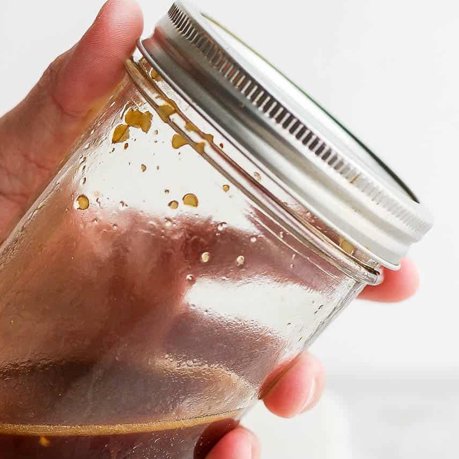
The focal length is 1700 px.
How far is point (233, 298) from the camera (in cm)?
44.6
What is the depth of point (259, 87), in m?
0.423
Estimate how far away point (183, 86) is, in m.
0.432
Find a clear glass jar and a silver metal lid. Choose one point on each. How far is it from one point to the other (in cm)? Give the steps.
Clear glass jar: pixel (133, 313), depth ~ 44.4 cm
Silver metal lid: pixel (286, 134), depth ~ 42.3 cm
Difference across the image ~ 5.9 cm
Depth difference = 44.4 - 42.3 = 2.1 cm
Total distance = sqrt(difference across the image**2 + depth difference**2) = sqrt(5.9**2 + 2.1**2) = 6.3 cm
